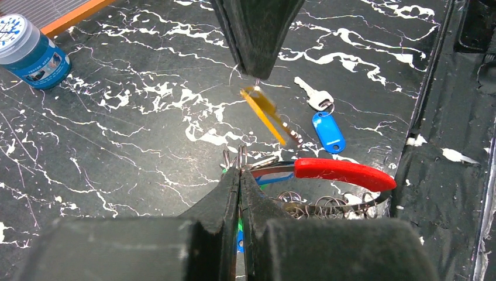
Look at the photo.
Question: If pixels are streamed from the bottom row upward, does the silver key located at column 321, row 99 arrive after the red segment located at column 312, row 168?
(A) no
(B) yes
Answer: (B) yes

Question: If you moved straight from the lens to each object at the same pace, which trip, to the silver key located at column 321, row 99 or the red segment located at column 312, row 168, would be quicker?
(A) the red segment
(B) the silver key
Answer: (A) the red segment

